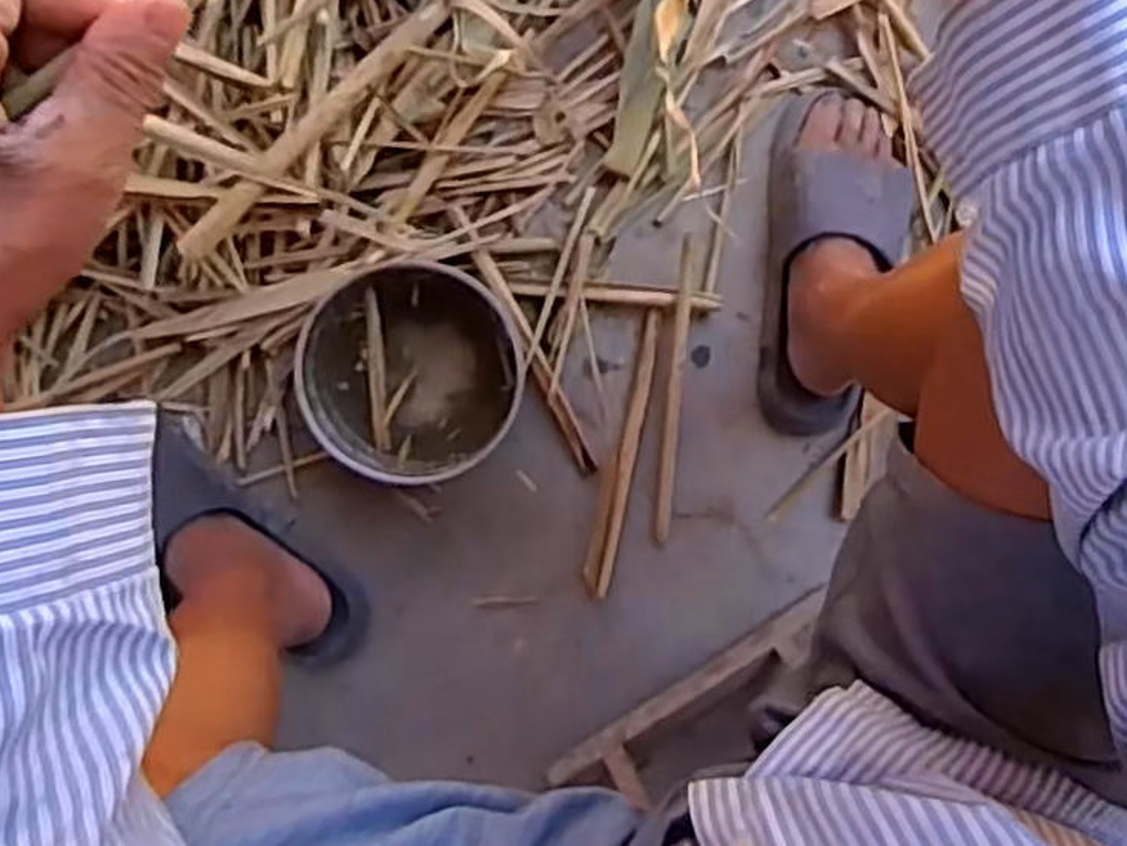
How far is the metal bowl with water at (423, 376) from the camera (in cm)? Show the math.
Edge pixels: (292, 374), (525, 374)
Physical size ~ 17.8 cm
Size in the image = 525 - 292 = 233 px
Focal length ~ 1020 px
Depth = focal length * physical size / size in the image = 1020 * 17.8 / 233 = 77.9 cm
